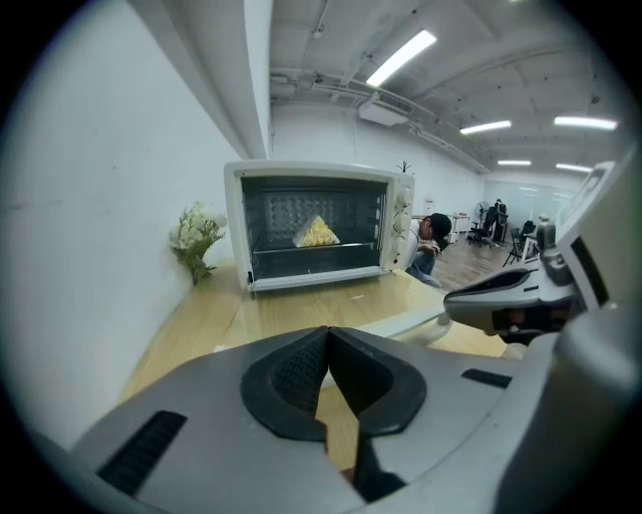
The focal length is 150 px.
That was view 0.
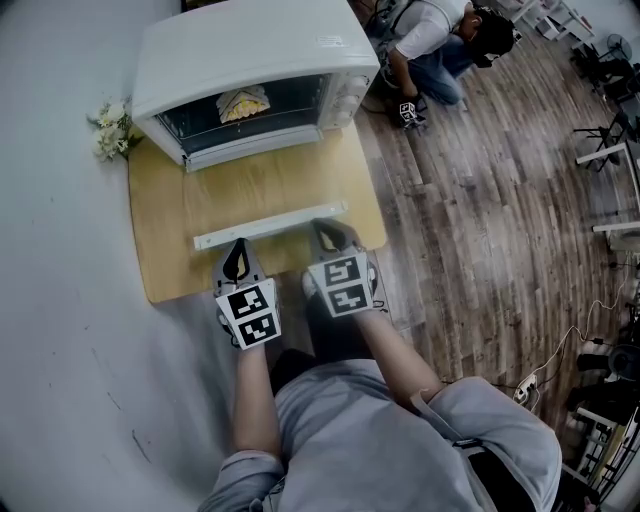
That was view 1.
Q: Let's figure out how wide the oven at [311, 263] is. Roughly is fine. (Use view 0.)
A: 25 centimeters
